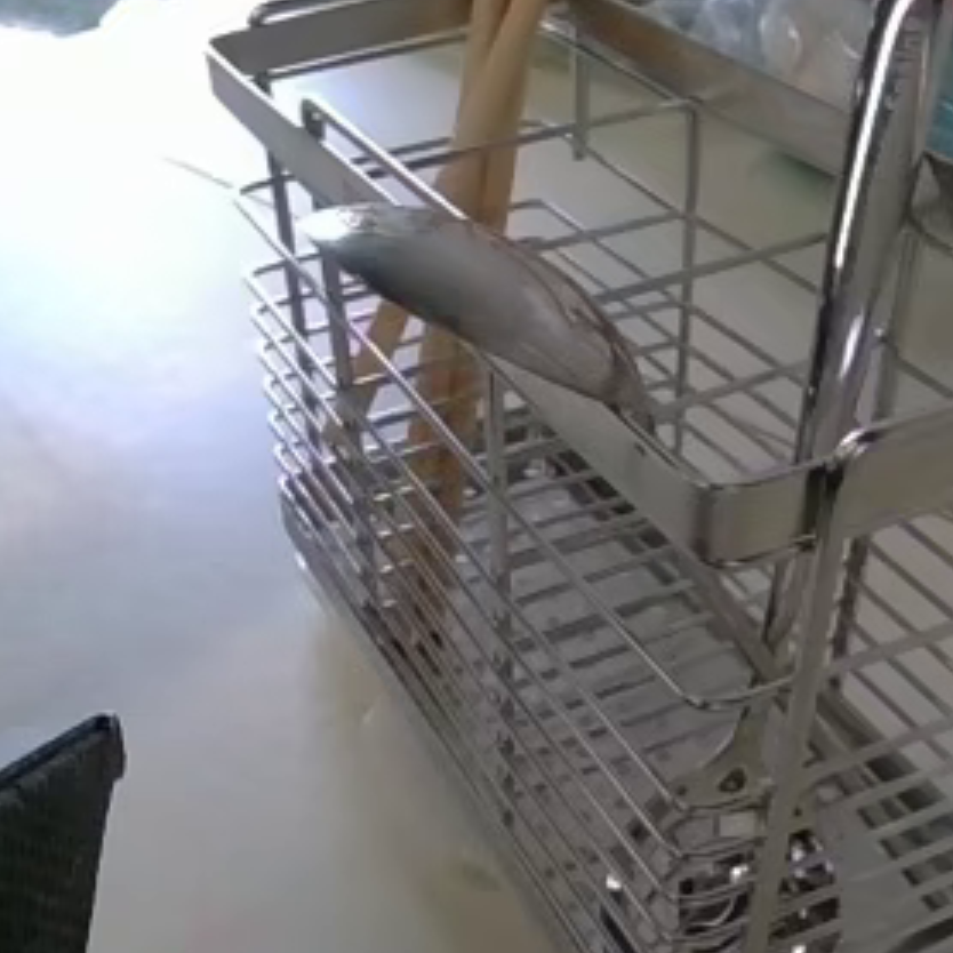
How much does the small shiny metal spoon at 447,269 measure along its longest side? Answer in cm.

About 4.6 centimetres.

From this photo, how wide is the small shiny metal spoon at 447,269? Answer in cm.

I'd estimate 1.4 centimetres.

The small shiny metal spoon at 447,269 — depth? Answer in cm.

That's 17.6 centimetres.

